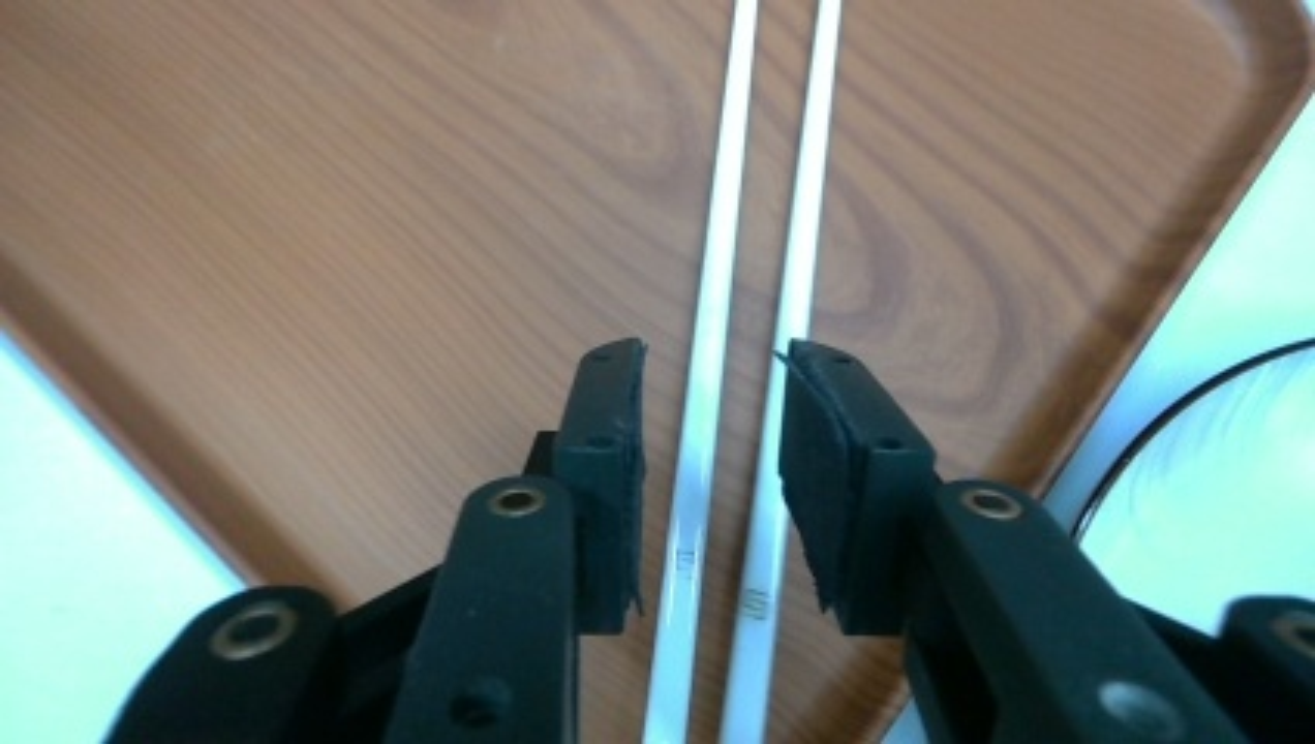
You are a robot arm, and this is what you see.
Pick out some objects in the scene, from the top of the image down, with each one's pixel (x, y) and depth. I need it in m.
brown wooden tray: [327, 274], 0.147 m
white chopstick: [767, 540], 0.132 m
white chopstick: [686, 540], 0.132 m

